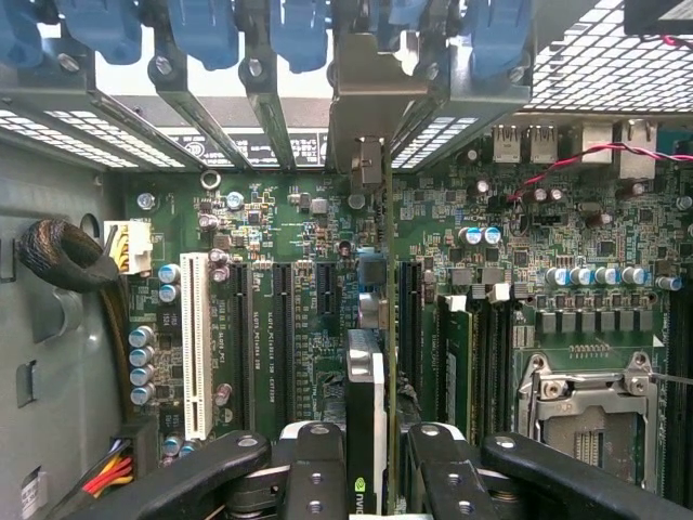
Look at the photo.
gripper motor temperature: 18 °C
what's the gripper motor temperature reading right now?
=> the gripper motor temperature is 18 °c.
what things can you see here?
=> motherboard, graphics card, cpu socket, expansion slots, cables, metal case, gripper
So which is further, the gpu at (365,397) or the surface at (452,482)?
=> the gpu at (365,397)
What's the camera depth reading for the motherboard at (261,216)? Don't use digits.
=> twenty-one centimetres
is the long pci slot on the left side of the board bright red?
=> no, that long slot is white or cream, not red.
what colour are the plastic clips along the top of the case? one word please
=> blue
